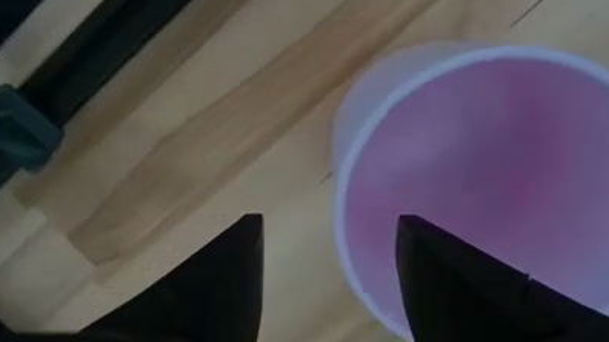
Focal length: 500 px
Would nudging the mug at (499, 140) a little to the right in the camera's view make the gap between the mug at (499, 140) and the gripper smaller or larger? Answer: larger
Which direction, right or left, in the camera's frame, would you tell someone to slide the gripper so it sits level with the mug at (499, 140) side to side? Answer: right
